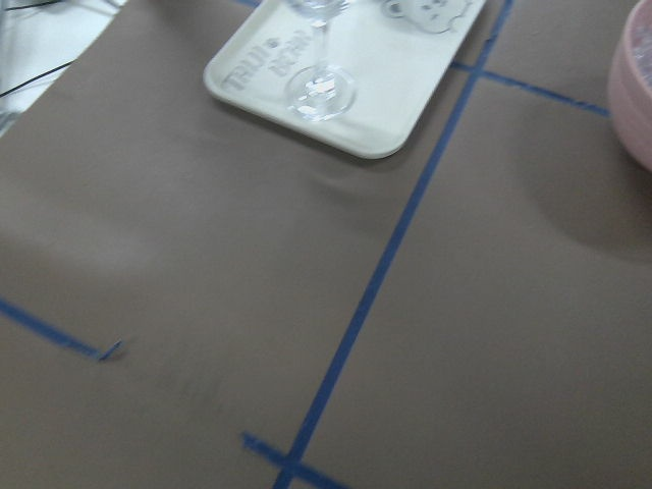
Operator: Need the farther of the surface at (141, 250) and the surface at (348, 468) from the camera. Answer in a sentence.
Robot: Looking at the surface at (141, 250) and the surface at (348, 468), the one further back is the surface at (141, 250).
Operator: Which would the camera see as farther away: the surface at (479, 343) or the surface at (403, 40)? Answer in a sentence.
Robot: Comparing the surface at (479, 343) with the surface at (403, 40), the object at greater depth is the surface at (403, 40).
Operator: Quick check: how far is the surface at (337, 313) from the surface at (44, 307)? Report lengths in cm. Round it. Answer in a sentence.
Robot: In the real scene, the surface at (337, 313) and the surface at (44, 307) are separated by 24 centimetres, point to point.
Operator: Please report the distance between the lens and the surface at (337, 313). Report lengths in cm. Round it. Answer in a sentence.
Robot: The image puts the surface at (337, 313) at a depth of 38 centimetres.
Operator: Please tell me the depth of the surface at (304, 375) as seen from the camera. Report lengths in cm. Round it. Answer in a sentence.
Robot: The distance between the lens and the surface at (304, 375) is 36 centimetres.
Operator: i need the depth for the surface at (44, 307)
Report lengths in cm. Round it. Answer in a sentence.
Robot: In this image, the depth of the surface at (44, 307) is roughly 39 centimetres.
Operator: Could you work out the distance between the surface at (141, 250) and the surface at (403, 40)? Report lengths in cm. Round it. Answer in a sentence.
Robot: Measured point to point, the surface at (141, 250) and the surface at (403, 40) are 35 centimetres apart.
